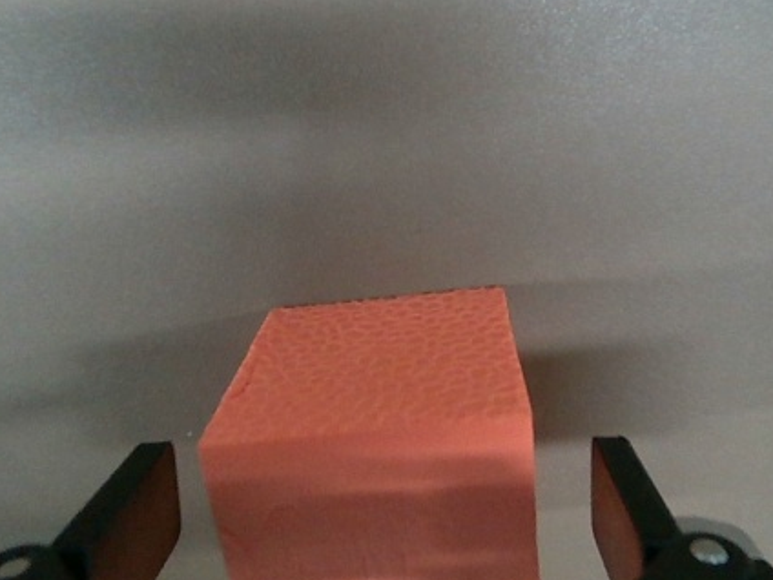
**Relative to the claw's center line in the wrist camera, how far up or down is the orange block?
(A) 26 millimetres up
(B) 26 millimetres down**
A

